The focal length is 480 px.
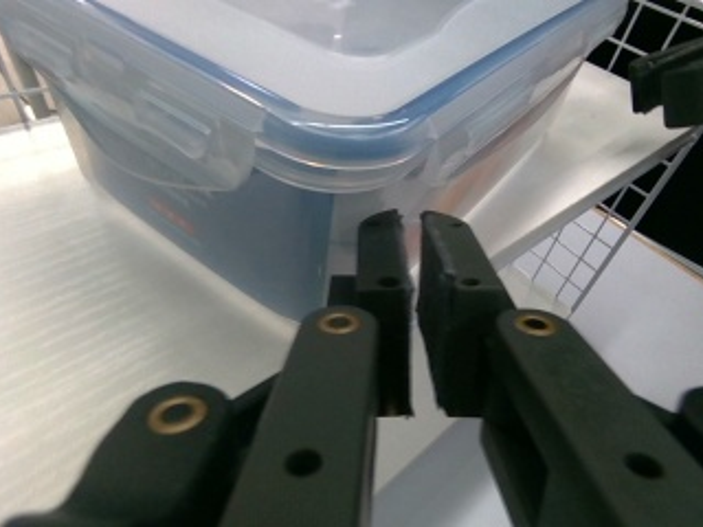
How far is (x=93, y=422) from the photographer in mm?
298

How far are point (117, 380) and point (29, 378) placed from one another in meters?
0.051

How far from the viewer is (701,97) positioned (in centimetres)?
17.3

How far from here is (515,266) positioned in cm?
44.0

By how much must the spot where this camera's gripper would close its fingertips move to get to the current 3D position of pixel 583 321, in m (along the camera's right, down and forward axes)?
(0.193, 0.051, 0.308)

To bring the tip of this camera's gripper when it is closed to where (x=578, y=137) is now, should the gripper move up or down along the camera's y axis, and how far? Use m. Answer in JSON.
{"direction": "up", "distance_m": 0.065}

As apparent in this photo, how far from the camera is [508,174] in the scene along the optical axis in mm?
201

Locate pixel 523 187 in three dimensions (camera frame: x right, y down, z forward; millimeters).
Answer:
(72, -32, 195)

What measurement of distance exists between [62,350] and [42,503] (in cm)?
9.5

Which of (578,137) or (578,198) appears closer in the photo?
(578,198)

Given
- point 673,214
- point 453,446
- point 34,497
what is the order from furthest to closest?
point 673,214, point 453,446, point 34,497

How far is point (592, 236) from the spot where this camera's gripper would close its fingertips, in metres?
0.453

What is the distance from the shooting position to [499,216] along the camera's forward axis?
0.585 feet

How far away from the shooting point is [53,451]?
0.283 metres

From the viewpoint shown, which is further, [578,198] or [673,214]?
[673,214]

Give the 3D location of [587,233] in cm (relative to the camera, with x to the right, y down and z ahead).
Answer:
(25.3, -3.2, 49.6)

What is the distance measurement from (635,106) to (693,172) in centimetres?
48.2

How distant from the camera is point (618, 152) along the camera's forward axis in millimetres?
221

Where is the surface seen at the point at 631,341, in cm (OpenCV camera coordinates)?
(25.0, 6.9, 40.9)

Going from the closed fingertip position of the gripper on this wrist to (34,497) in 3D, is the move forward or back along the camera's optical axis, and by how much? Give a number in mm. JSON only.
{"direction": "forward", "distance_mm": 155}

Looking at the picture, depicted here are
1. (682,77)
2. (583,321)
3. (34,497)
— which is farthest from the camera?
(583,321)

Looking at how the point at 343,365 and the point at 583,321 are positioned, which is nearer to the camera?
the point at 343,365

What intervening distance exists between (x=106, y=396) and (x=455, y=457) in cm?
23.1

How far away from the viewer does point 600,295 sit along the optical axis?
1.460ft

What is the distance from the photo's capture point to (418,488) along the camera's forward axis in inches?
11.90

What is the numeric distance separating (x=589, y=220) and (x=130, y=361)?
1.523 ft

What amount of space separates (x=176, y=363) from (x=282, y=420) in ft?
0.999
